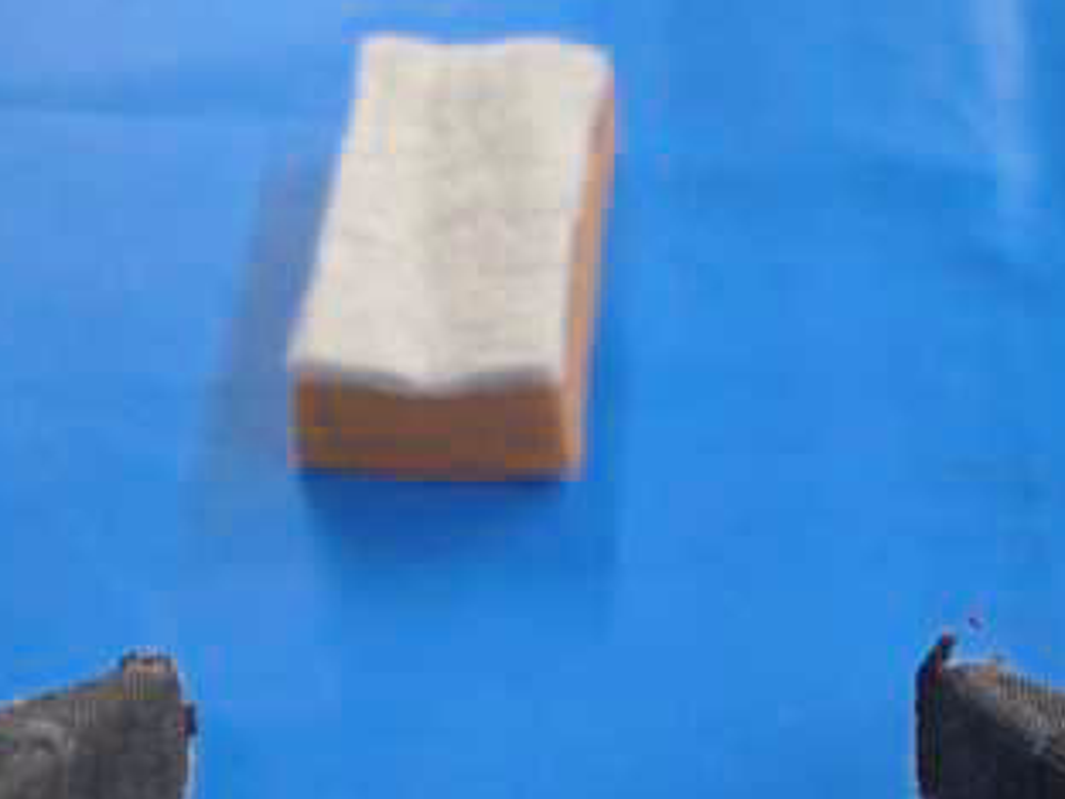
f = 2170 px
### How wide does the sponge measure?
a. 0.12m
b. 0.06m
b

